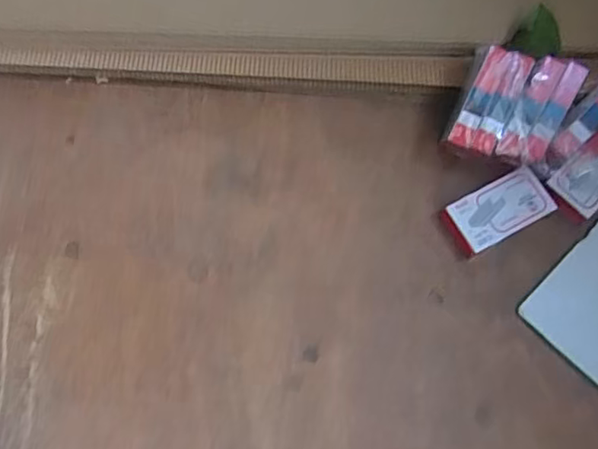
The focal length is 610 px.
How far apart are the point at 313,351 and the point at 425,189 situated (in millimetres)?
141

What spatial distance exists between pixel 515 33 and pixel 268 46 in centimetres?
18.4

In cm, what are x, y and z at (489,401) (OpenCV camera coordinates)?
(12.2, 11.4, 39.2)

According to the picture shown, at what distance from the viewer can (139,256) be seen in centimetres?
41.5

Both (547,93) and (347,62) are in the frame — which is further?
(347,62)

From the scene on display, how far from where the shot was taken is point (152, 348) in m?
0.392

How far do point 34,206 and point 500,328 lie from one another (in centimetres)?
32.8

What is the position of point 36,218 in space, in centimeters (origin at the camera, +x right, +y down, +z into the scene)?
(-18.0, -0.4, 41.9)

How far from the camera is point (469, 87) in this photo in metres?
0.428

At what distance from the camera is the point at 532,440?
38.5 cm

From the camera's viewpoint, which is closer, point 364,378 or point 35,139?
point 364,378

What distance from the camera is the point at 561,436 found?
0.386 meters

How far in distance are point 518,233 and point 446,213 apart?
5.1 cm

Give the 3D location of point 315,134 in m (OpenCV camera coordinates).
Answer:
(0.012, -0.066, 0.446)

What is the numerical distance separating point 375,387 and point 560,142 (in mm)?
209

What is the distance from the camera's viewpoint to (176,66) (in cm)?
45.9

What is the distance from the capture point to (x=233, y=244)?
0.419 metres

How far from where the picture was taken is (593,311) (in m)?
0.411

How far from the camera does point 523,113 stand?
1.363 ft

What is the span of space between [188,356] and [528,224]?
9.80 inches
